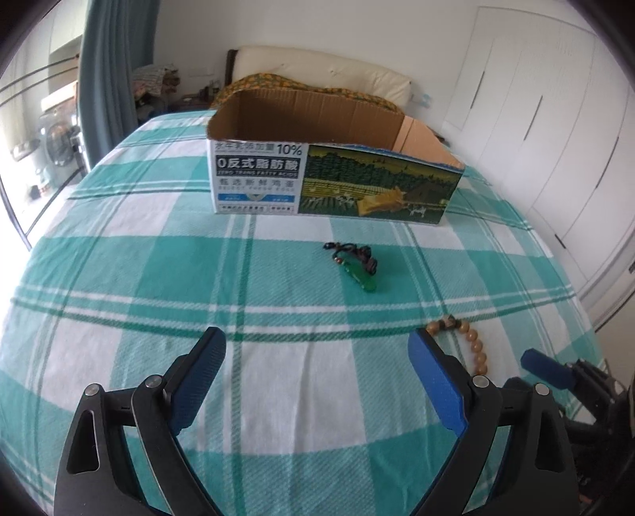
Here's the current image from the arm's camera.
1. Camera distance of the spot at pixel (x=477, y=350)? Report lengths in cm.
16.8 centimeters
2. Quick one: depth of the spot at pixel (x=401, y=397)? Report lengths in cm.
14.2 centimeters
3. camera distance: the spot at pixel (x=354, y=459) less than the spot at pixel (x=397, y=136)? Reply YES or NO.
YES
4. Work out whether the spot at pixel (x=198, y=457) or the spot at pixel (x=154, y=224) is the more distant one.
the spot at pixel (x=154, y=224)
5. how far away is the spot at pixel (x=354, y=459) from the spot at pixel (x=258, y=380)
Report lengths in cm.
7.8 centimeters
